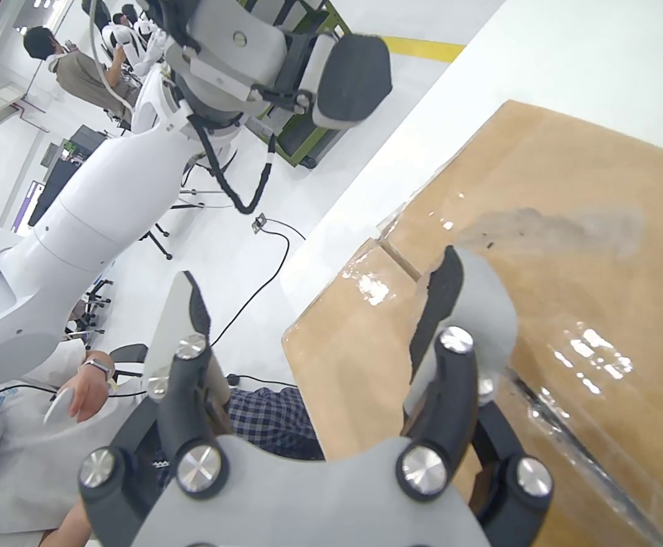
Which is the more faraway one, the spot at (505, 206) or the spot at (604, 186)? Answer: spot at (505, 206)
Work out how far the box at (589, 229) is from the camera's viewpoint. Measure in meters. Roughly is fine. Leave out the unit. Answer: 0.13
What depth would a depth sensor at the camera report for the spot at (573, 97)? Measure in meters. Roughly is fine. Leave out the unit. Answer: 0.30
